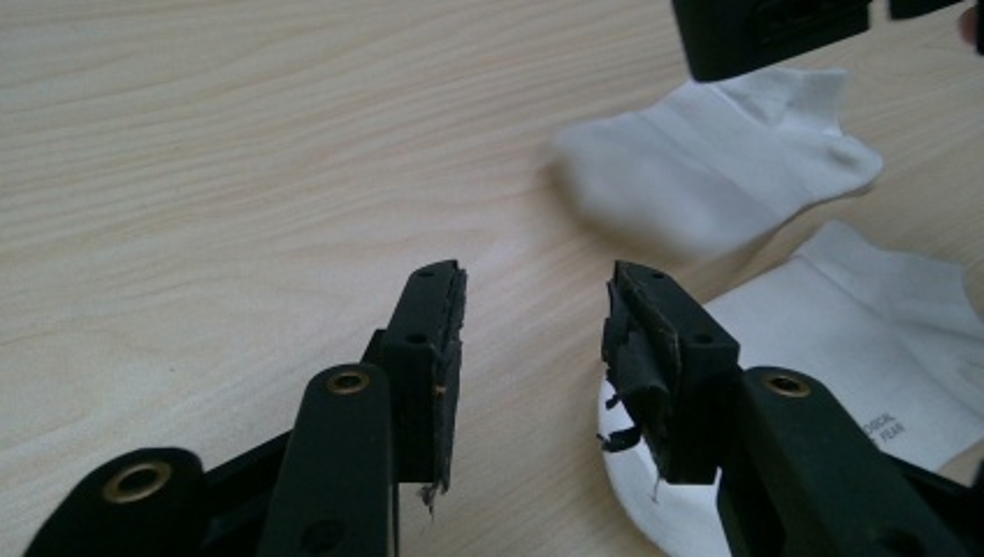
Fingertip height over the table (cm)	5
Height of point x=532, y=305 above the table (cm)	0
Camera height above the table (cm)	14
